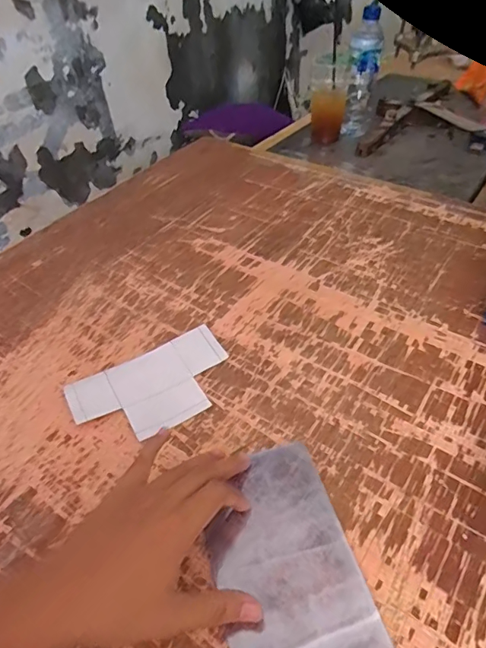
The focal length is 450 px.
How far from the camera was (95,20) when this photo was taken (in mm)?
1056

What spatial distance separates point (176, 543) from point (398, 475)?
20.4cm

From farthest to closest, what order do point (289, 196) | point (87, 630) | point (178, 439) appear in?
point (289, 196), point (178, 439), point (87, 630)

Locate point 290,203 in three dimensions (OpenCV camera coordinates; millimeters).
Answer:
(79, -201, 750)

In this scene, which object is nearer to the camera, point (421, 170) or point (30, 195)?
point (421, 170)

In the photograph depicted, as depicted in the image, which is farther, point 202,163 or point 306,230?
point 202,163

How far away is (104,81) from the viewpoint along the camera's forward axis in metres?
1.126

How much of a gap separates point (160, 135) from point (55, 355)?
1.010m

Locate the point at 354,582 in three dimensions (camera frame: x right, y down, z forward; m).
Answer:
(0.082, 0.192, 0.333)

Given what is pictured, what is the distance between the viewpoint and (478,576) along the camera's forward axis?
0.335 m

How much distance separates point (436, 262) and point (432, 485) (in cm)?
33.5

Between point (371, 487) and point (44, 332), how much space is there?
411 millimetres

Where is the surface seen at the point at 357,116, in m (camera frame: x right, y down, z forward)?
(0.255, -0.460, 0.997)

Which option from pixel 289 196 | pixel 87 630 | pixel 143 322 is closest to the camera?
pixel 87 630

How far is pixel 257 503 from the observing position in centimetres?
38.2

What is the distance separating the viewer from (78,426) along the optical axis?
0.447 m

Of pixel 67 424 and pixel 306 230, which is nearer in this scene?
pixel 67 424

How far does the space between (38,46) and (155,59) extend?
0.350 metres

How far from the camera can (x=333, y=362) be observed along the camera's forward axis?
0.494 m

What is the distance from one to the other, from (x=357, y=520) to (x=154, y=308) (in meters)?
0.341

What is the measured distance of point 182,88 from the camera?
4.429ft

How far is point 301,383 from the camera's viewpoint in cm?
47.3

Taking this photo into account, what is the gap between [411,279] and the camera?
0.589m
